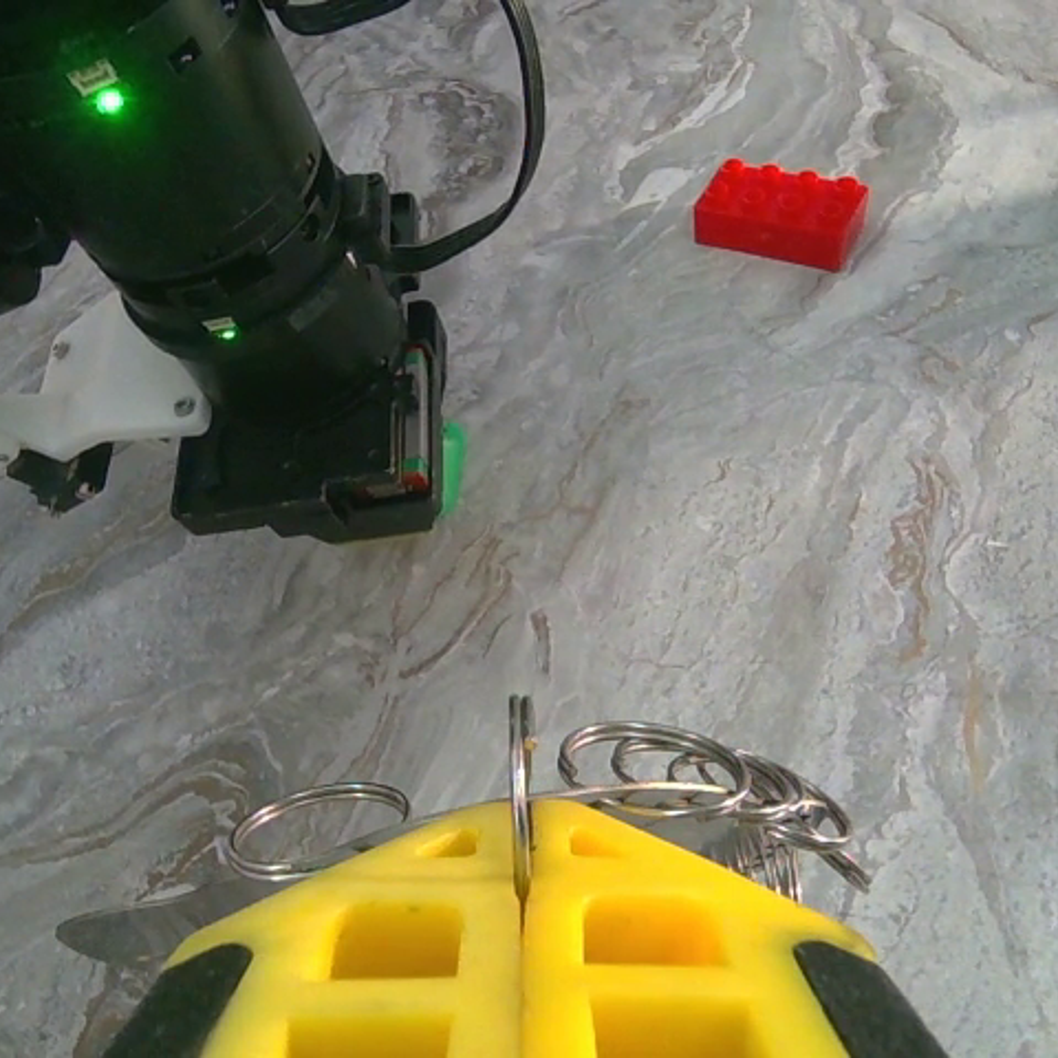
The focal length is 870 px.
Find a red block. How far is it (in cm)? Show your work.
Location: (799, 219)
Endpoints: (702, 196), (859, 229)
Size in the image = sqrt((859 - 702)^2 + (229 - 196)^2) = 160 px
True size ≈ 6.5 cm
Depth = focal length * true size / size in the image = 870 * 6.5 / 160 = 35.3 cm
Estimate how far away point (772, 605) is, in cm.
28.0
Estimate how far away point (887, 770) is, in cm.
24.5
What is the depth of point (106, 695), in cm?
31.8
